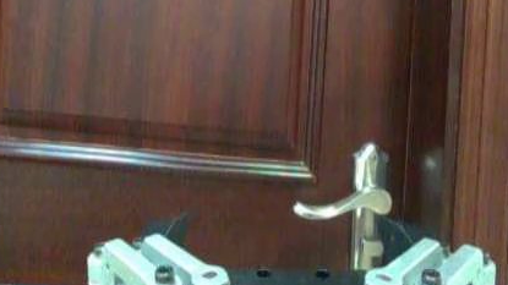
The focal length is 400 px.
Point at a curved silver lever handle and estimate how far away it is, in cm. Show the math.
Pixel: (373, 198)
Endpoints: (294, 208), (390, 200)
Size in pixels = sqrt((390 - 294)^2 + (208 - 200)^2) = 96 px
True size ≈ 12.2 cm
Distance from the camera = focal length * true size / size in pixels = 400 * 12.2 / 96 = 50.8 cm
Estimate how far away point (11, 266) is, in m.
0.49
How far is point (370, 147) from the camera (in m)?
0.51
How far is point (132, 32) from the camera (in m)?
0.51
